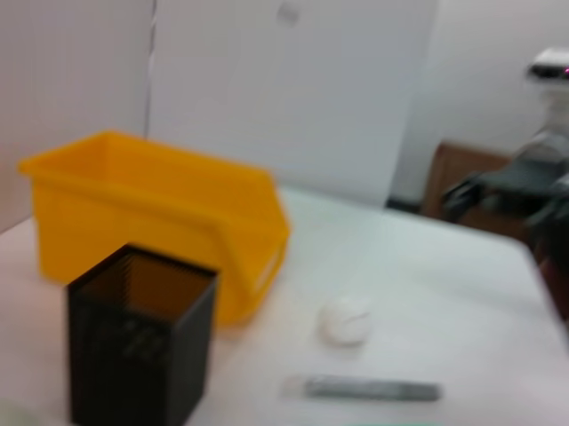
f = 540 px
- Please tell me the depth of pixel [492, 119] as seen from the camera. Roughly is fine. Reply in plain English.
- Measured from the camera, pixel [492, 119] is 268 centimeters away.
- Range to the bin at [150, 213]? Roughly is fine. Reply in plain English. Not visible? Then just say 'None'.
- The bin at [150, 213] lies at roughly 44 centimeters from the camera.
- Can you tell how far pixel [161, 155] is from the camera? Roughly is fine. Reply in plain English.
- Relative to the camera, pixel [161, 155] sits at a depth of 56 centimeters.
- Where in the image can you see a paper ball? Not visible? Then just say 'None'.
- [345, 322]
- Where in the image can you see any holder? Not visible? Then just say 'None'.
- [142, 345]
